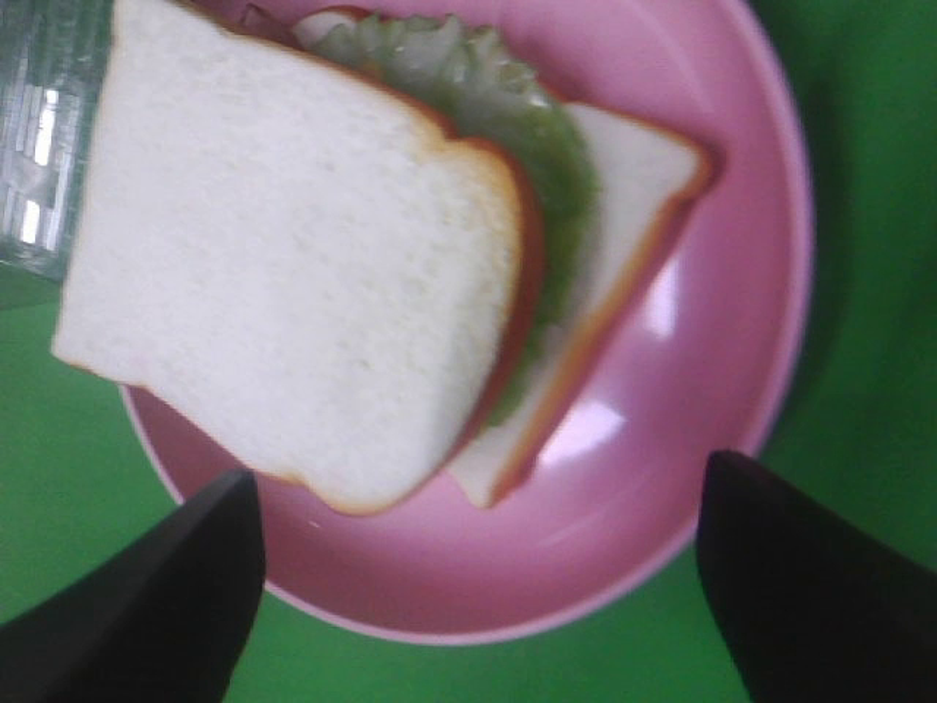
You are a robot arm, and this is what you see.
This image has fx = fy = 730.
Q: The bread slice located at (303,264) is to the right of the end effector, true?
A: no
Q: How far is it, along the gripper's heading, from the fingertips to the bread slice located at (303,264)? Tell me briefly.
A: 7.0 centimetres or so.
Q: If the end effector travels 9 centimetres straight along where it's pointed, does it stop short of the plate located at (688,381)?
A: no
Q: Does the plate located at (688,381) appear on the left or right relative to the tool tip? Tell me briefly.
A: Should be right.
